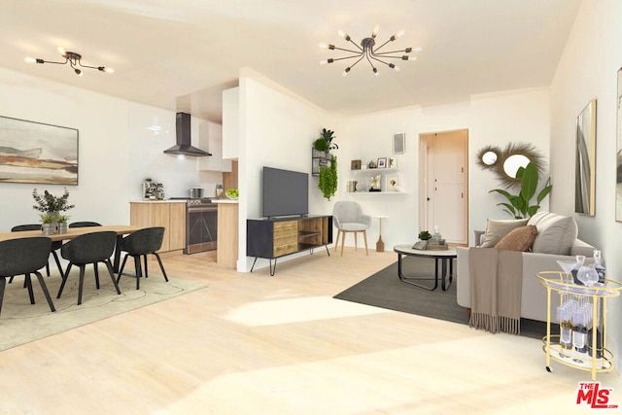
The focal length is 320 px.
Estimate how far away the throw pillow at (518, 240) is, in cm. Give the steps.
Opposite edges: (496, 244), (533, 244)
Physical size ≈ 29.3 cm
Size in the image = 533 - 496 = 37 px
Distance = focal length * physical size / size in the image = 320 * 29.3 / 37 = 253.4 cm
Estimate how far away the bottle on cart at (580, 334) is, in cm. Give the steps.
Opposite edges: (580, 311), (580, 352)
Physical size ≈ 24.0 cm
Size in the image = 352 - 311 = 41 px
Distance = focal length * physical size / size in the image = 320 * 24.0 / 41 = 187.3 cm
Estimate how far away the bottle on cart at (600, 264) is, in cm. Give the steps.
Opposite edges: (595, 249), (603, 284)
Physical size ≈ 19.9 cm
Size in the image = sqrt((603 - 595)^2 + (284 - 249)^2) = 36 px
Distance = focal length * physical size / size in the image = 320 * 19.9 / 36 = 176.9 cm
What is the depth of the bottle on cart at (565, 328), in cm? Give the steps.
Opposite edges: (564, 302), (564, 348)
Physical size ≈ 27.6 cm
Size in the image = 348 - 302 = 46 px
Distance = focal length * physical size / size in the image = 320 * 27.6 / 46 = 192.0 cm
